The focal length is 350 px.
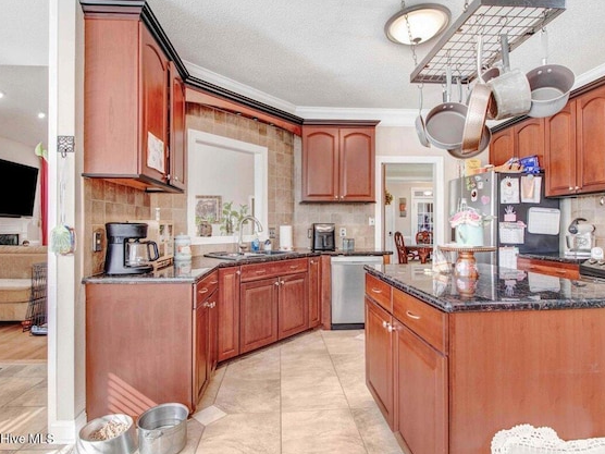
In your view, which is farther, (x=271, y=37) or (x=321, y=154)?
(x=321, y=154)

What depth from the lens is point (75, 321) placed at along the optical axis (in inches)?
76.4

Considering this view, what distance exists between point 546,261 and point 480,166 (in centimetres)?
156

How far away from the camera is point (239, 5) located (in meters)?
2.29

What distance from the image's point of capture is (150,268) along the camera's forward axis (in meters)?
2.24

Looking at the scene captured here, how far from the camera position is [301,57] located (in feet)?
9.89

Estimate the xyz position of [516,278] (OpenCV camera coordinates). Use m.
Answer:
(1.10, 0.26, 1.83)

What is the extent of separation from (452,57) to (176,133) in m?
1.91

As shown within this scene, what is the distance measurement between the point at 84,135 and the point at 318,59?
1957mm

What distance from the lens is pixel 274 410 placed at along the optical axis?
2200 millimetres

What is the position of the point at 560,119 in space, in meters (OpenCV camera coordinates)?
(2.48, -1.03, 3.39)

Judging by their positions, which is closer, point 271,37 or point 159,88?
point 159,88

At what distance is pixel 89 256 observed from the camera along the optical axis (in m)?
2.07

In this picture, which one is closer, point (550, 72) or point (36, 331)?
point (550, 72)

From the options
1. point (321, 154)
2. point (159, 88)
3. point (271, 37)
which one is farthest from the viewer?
point (321, 154)

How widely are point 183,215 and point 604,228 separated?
391 centimetres

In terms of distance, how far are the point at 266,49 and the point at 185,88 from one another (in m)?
0.74

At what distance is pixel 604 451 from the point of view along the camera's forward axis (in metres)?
1.00

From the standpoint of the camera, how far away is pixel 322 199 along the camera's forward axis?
414 cm

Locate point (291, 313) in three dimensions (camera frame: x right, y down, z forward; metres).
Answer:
(-0.11, 0.85, 3.50)

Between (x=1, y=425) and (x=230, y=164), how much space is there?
306cm

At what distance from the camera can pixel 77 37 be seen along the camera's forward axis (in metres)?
1.94

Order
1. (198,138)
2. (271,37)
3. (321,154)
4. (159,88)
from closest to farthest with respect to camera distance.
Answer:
(159,88)
(271,37)
(198,138)
(321,154)
